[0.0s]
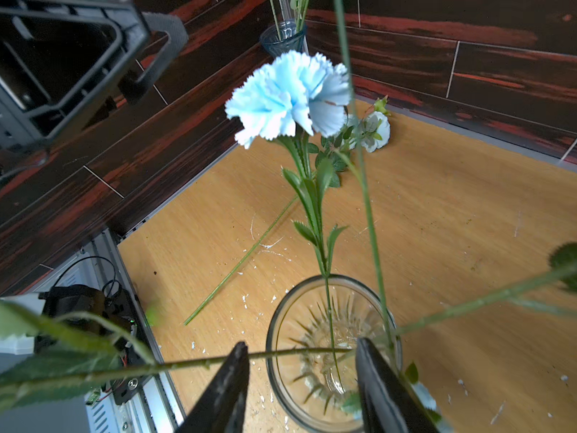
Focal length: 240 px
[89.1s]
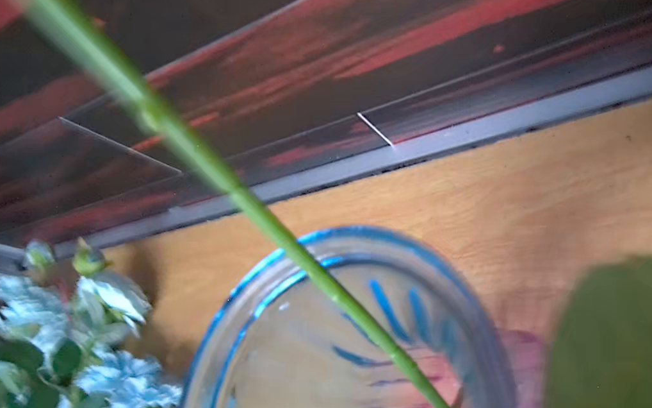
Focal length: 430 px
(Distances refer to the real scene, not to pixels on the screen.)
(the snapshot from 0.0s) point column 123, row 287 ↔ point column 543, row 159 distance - 0.87 metres
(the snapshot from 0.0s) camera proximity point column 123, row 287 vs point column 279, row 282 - point column 279, row 282
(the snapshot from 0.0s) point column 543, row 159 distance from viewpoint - 0.43 metres
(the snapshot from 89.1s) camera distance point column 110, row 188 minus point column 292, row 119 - 0.16 metres
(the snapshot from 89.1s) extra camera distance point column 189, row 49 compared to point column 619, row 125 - 0.07 metres
